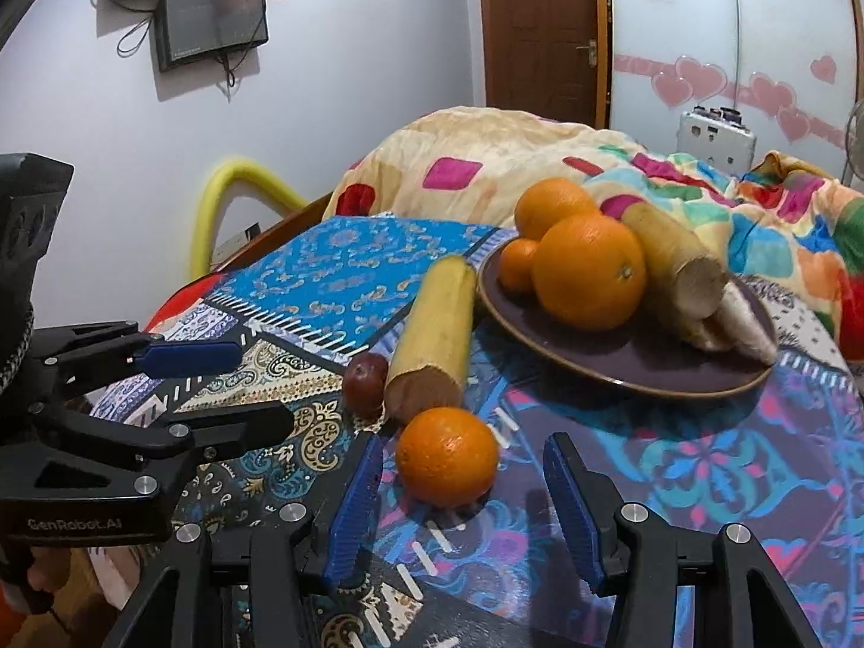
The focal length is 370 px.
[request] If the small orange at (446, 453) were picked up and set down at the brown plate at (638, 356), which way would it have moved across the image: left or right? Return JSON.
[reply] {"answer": "right"}
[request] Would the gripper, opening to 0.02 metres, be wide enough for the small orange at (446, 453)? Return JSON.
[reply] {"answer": false}
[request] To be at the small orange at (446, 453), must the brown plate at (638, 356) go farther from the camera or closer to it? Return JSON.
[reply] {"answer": "closer"}
